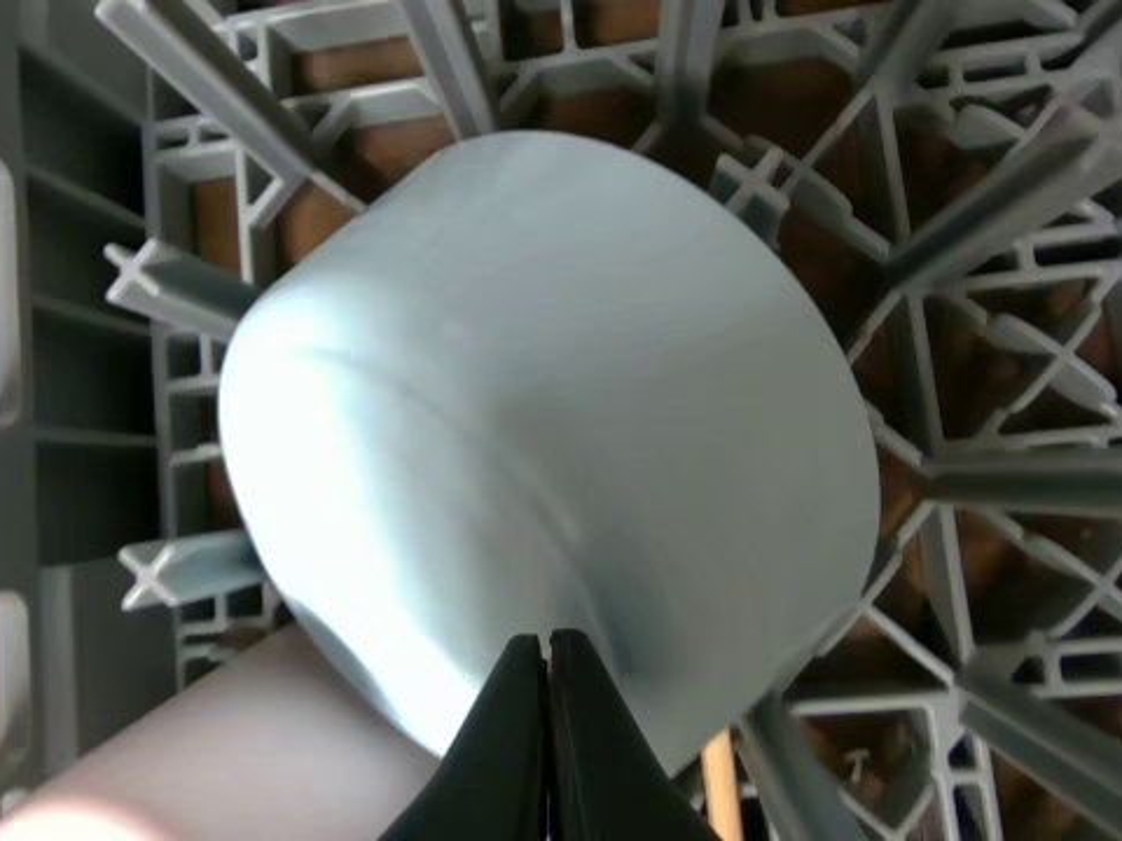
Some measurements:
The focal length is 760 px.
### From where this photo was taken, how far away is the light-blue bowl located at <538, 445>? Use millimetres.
100

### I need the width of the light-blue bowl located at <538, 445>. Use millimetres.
102

